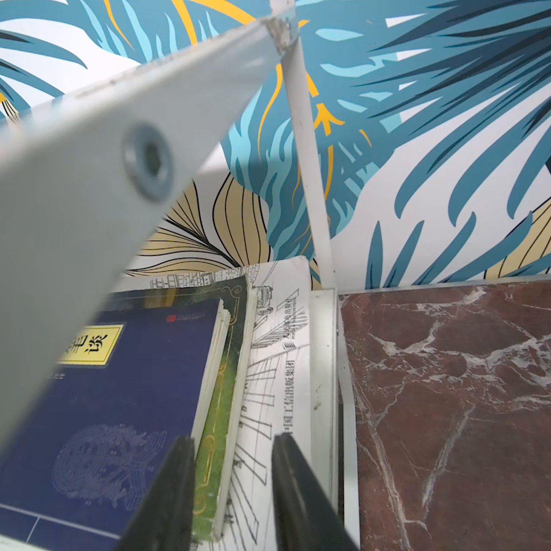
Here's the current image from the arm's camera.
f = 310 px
<question>Would the gripper have to move left or right to meet the blue book at column 61, row 492?</question>
<answer>left</answer>
<question>In this picture, how far from the camera is the blue book at column 61, row 492?</question>
<answer>154 mm</answer>
<question>Up or down relative to the camera picture to get the arm pointing at the blue book at column 61, row 492?</question>
<answer>down</answer>
